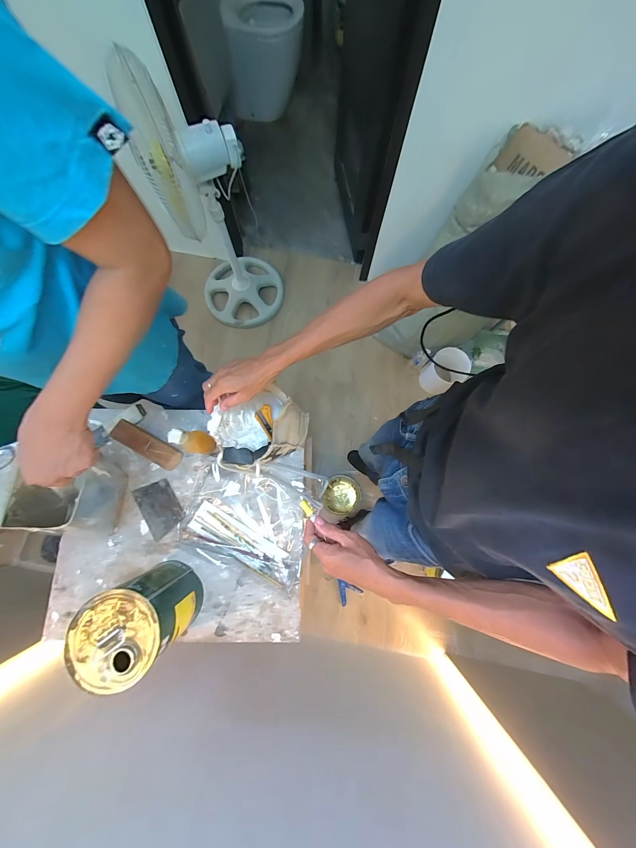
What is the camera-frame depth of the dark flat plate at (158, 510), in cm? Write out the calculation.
Edge pixels: (140, 486), (166, 536)
True size across the view ≈ 14.6 cm
Apparent size = √((166 - 140)² + (536 - 486)²) = 56 px
Focal length ≈ 280 px
Depth = focal length × true size / apparent size = 280 × 14.6 / 56 = 73.0 cm
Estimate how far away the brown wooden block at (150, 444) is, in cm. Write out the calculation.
Edge pixels: (114, 426), (179, 464)
True size across the view ≈ 19.6 cm
Apparent size = √((179 - 114)² + (464 - 426)²) = 75 px
Depth = focal length × true size / apparent size = 280 × 19.6 / 75 = 73.2 cm
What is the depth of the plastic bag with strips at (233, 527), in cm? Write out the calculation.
Edge pixels: (187, 509), (301, 562)
True size across the view ≈ 32.3 cm
Apparent size = √((301 - 187)² + (562 - 509)²) = 126 px
Depth = focal length × true size / apparent size = 280 × 32.3 / 126 = 71.8 cm
